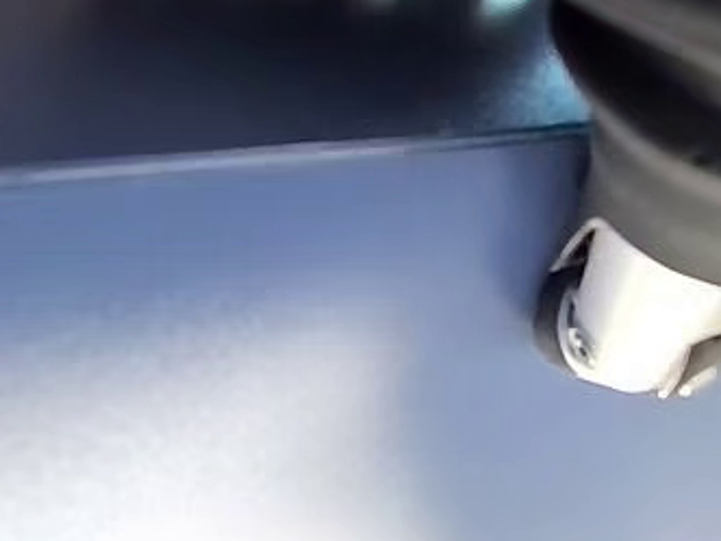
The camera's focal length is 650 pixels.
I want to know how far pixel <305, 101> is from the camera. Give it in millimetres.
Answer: About 79 mm.
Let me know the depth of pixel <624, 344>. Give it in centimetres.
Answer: About 8.8 cm.
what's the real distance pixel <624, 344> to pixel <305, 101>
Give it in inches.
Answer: About 2.1 in.
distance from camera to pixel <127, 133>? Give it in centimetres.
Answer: About 7.2 cm.
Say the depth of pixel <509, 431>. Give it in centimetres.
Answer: About 12.3 cm.
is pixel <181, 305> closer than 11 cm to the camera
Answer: Yes.
